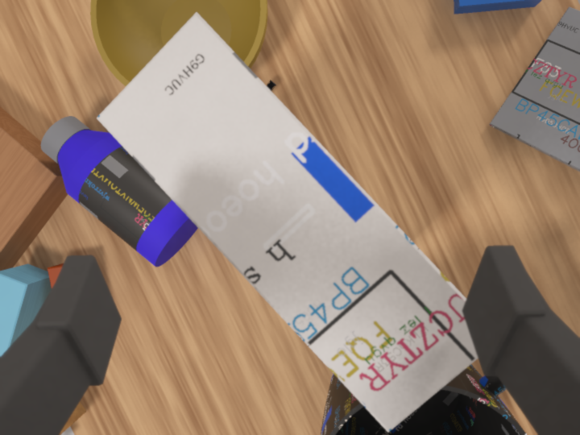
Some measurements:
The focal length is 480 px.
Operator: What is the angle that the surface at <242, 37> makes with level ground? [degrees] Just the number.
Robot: 37
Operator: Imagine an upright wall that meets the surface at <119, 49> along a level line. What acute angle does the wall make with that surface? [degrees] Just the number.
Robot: 27
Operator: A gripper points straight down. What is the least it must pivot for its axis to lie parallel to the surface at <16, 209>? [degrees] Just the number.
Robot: 90
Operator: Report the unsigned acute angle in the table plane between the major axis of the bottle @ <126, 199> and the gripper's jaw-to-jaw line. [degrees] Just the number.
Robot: 40
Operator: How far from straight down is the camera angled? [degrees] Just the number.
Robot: 8
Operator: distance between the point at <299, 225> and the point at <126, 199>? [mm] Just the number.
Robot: 178
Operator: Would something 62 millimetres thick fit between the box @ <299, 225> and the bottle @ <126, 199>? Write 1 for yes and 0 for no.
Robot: 0
